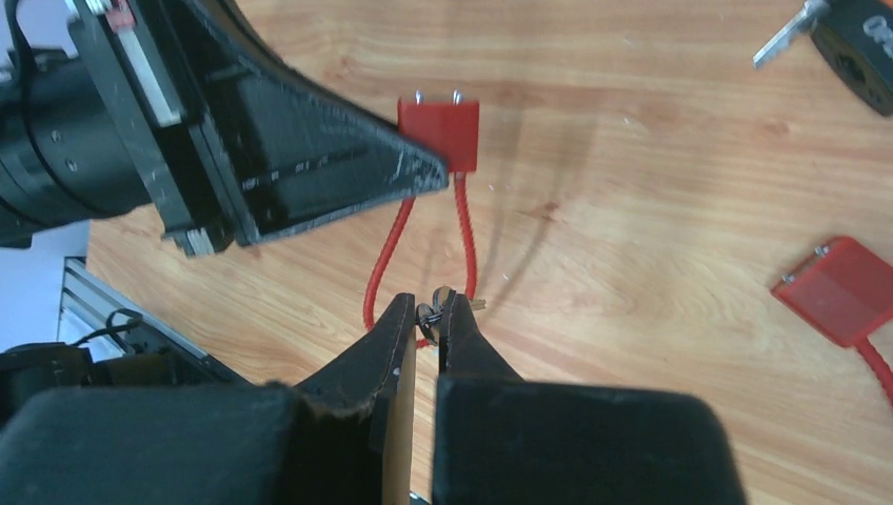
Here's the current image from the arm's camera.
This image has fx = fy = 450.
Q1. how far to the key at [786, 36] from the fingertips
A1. 0.196 meters

